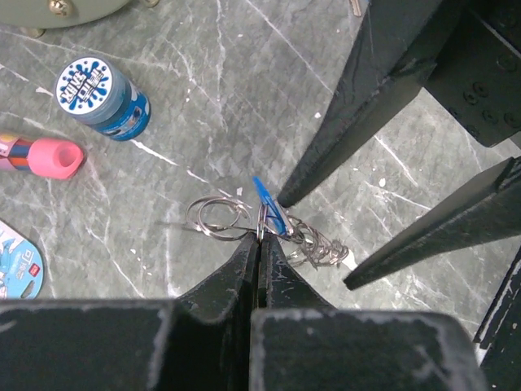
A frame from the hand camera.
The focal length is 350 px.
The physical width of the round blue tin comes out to 5.9 centimetres.
